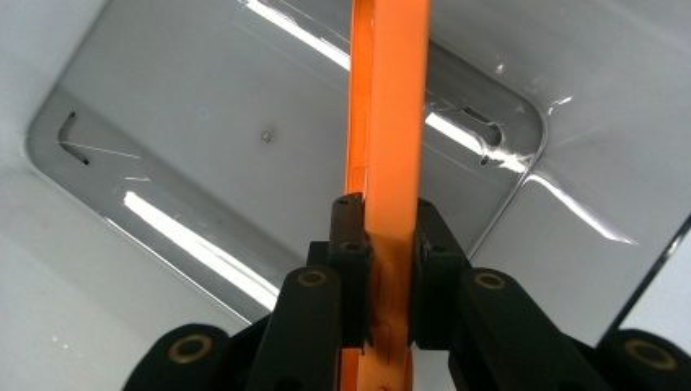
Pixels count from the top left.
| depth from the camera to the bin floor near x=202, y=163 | 7.0 inches. |
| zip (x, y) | Not in the image. |
